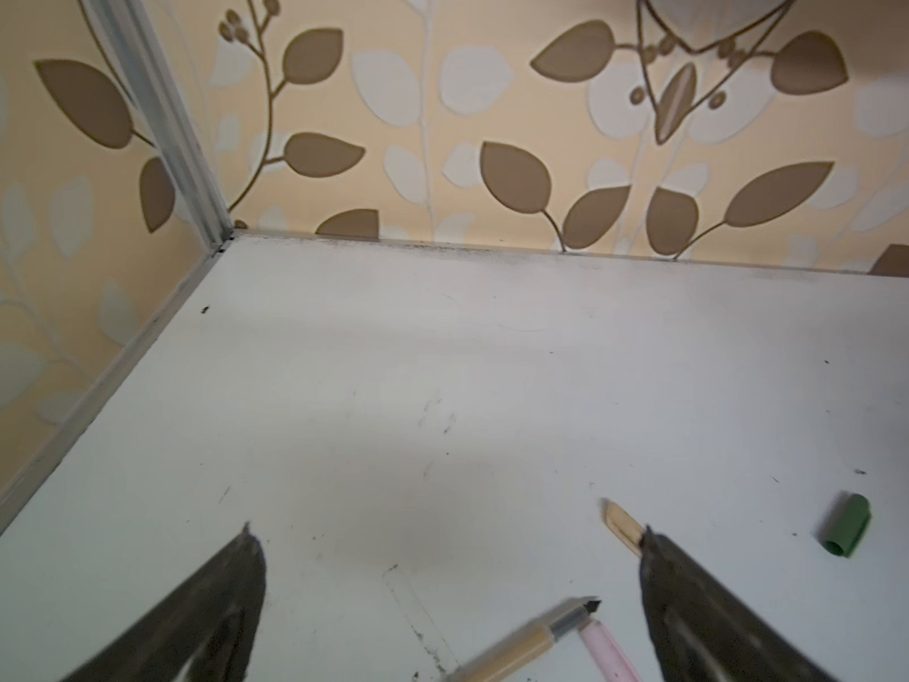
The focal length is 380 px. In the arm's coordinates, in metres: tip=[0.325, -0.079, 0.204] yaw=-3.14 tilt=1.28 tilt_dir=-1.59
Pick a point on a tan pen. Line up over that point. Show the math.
Tan pen: at (528, 643)
Spot straight below the gripper: below the image
Gap right in the image ≈ 0.060 m
Gap up in the image ≈ 0.016 m
Image right, in the arm's axes = (cos(yaw), sin(yaw)) = (cos(-3.14), sin(-3.14)) = (-1.000, -0.002)
Image up, in the arm's axes = (-sin(yaw), cos(yaw)) = (0.002, -1.000)
Move = gap right × image right + gap up × image up = 0.060 × (-1.000, -0.002) + 0.016 × (0.002, -1.000) = (-0.060, -0.016) m
Target = tip + move = (0.325, -0.079) + (-0.060, -0.016) = (0.265, -0.095) m
Length of the move = √((-0.060)² + (-0.016)²) = 0.062 m
Lined up already (within 0.02 m)? 0.062 ≥ 0.02, so no
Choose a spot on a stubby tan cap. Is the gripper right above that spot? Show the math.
Stubby tan cap: at (622, 522)
Spot straight below the gripper: below the image
Gap right in the image ≈ 0.140 m
Gap up in the image ≈ 0.085 m
Image right, in the arm's axes = (cos(yaw), sin(yaw)) = (cos(-3.14), sin(-3.14)) = (-1.000, -0.002)
Image up, in the arm's axes = (-sin(yaw), cos(yaw)) = (0.002, -1.000)
Move = gap right × image right + gap up × image up = 0.140 × (-1.000, -0.002) + 0.085 × (0.002, -1.000) = (-0.140, -0.085) m
Target = tip + move = (0.325, -0.079) + (-0.140, -0.085) = (0.185, -0.164) m
Length of the move = √((-0.140)² + (-0.085)²) = 0.164 m
Lined up (within 0.02 m)? 0.164 ≥ 0.02, so no
